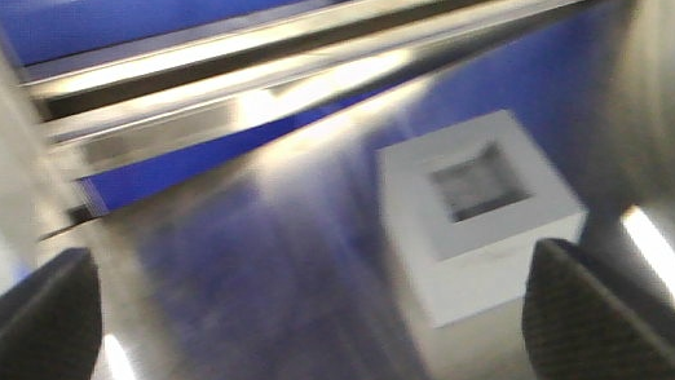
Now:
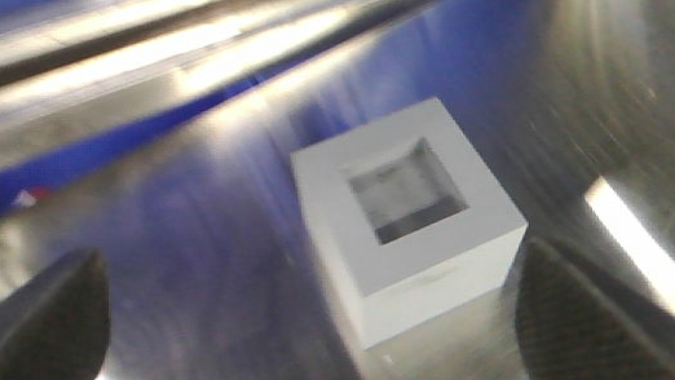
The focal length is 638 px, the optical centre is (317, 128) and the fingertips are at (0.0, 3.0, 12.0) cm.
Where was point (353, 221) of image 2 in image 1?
[430, 203]
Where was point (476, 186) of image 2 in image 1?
[541, 178]
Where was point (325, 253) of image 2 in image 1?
[400, 238]
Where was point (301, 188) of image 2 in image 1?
[385, 180]
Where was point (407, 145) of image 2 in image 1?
[480, 147]
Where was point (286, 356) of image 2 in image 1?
[361, 329]
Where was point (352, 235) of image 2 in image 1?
[428, 214]
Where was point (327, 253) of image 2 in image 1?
[403, 236]
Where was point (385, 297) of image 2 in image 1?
[457, 266]
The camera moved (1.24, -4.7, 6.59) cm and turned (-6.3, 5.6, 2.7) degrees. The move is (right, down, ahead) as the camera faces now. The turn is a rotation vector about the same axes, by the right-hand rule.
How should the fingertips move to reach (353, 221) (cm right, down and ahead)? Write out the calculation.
Match in image 1: (430, 203)
Lens distortion: small
Corrected for the turn = (430, 203) rotated by (6.3, -5.6, -2.7) degrees = (368, 128)
Parallax in y = 128 - 221 = -93 px
Pixels from centre = 128 - 128 = 0 px
Depth = (focal length * move down - pixels from centre * move ahead) / parallax = (638 * (-4.7) - 0 * 6.59) / (-93) = (-2998.6 - 0) / (-93) = -2998.6 / (-93) = 32.2 cm
Right of the camera = (x - centre x) * depth / focal length = (353 - 317) * 32.2 / 638 = 1.8 cm
Down from the camera = (y - centre y) * depth / focal length = (221 - 128) * 32.2 / 638 = 4.7 cm
Offset = (right, down, depth) - fingertips = (1.8, 4.7, 32.2) - (0.0, 3.0, 12.0) = (1.8, 1.7, 20.2) cm
Is that point where the fingertips would close? no
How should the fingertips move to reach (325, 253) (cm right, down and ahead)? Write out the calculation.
Match in image 1: (400, 238)
Lens distortion: small
Corrected for the turn = (400, 238) rotated by (6.3, -5.6, -2.7) degrees = (340, 164)
Parallax in y = 164 - 253 = -89 px
Pixels from centre = 164 - 128 = 36 px
Depth = (focal length * move down - pixels from centre * move ahead) / parallax = (638 * (-4.7) - 36 * 6.59) / (-89) = (-2998.6 - 237.24) / (-89) = -3235.84 / (-89) = 36.4 cm
Right of the camera = (x - centre x) * depth / focal length = (325 - 317) * 36.4 / 638 = 0.5 cm
Down from the camera = (y - centre y) * depth / focal length = (253 - 128) * 36.4 / 638 = 7.1 cm
Offset = (right, down, depth) - fingertips = (0.5, 7.1, 36.4) - (0.0, 3.0, 12.0) = (0.5, 4.1, 24.4) cm
Is that point where the fingertips would close? no
